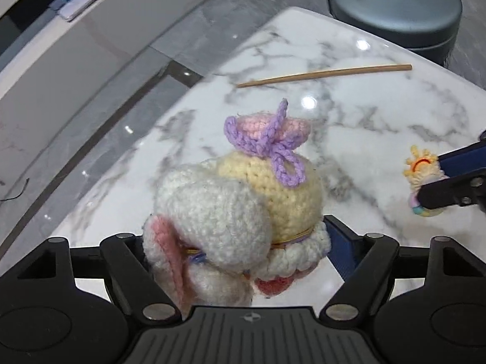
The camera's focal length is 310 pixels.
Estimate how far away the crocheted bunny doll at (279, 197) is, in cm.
12.0
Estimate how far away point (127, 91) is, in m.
1.113
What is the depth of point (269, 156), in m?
0.114
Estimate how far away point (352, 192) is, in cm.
29.2
